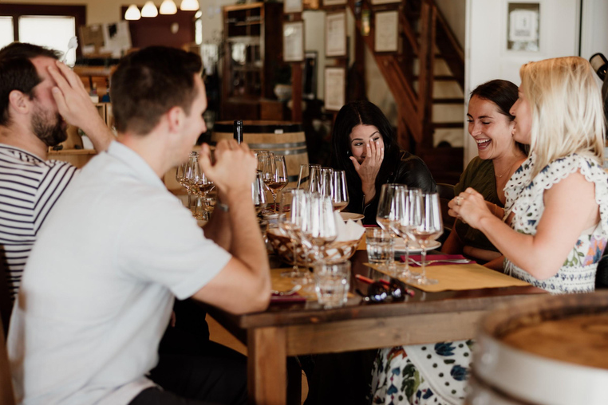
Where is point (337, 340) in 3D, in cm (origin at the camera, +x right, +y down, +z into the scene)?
(8, 31, 148)

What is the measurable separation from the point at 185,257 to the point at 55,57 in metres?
1.09

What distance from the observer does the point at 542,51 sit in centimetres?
507

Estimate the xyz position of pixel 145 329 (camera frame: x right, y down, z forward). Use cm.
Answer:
(-36, 29, 148)

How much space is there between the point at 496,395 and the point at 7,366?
3.49 feet

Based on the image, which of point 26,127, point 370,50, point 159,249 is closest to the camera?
point 159,249

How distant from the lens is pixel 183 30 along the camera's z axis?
48.8ft

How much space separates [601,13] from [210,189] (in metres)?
3.73

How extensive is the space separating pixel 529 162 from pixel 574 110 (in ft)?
1.03

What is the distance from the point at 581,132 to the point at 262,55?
763 centimetres

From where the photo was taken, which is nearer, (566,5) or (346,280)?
(346,280)

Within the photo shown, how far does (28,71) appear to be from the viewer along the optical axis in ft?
6.51

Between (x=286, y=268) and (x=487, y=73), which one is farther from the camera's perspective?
(x=487, y=73)

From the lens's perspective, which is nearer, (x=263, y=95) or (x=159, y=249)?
(x=159, y=249)

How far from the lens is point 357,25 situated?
6.86 meters

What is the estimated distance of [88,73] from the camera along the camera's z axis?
6.41m

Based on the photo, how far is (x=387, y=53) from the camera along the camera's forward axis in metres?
6.37

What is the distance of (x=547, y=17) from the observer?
5.02 meters

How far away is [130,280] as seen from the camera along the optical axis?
143 cm

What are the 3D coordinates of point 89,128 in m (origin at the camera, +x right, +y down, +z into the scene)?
(-0.73, -0.25, 2.24)

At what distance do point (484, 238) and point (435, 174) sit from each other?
3.49 meters

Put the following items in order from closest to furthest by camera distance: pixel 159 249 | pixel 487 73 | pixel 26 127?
pixel 159 249
pixel 26 127
pixel 487 73

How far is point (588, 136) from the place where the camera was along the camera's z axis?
186 centimetres
